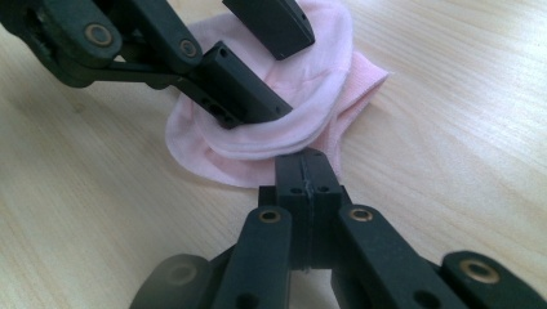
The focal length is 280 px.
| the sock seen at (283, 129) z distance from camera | 90 mm |
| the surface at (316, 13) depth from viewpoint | 127 mm |
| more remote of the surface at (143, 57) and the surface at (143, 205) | the surface at (143, 205) |
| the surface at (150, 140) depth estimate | 126 mm |
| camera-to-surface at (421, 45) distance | 165 mm |
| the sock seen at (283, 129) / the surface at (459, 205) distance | 79 mm |
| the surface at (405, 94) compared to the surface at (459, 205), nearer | the surface at (459, 205) |
